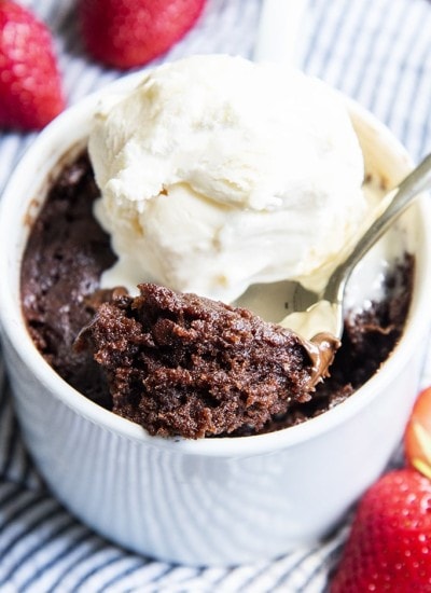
### Edge to edge, how wide is the vanilla ice cream scoop at pixel (x=225, y=178) in m? Format: JSON
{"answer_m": 0.054}

### Tell me how long the crumb of brownie at pixel (x=195, y=363) is, end to end. Give it in m. Format: JSON
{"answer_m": 0.044}

### Let me check the distance from the vanilla ice cream scoop at pixel (x=225, y=178) to the crumb of brownie at pixel (x=195, y=363). Give it in m. Format: JSON
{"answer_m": 0.039}

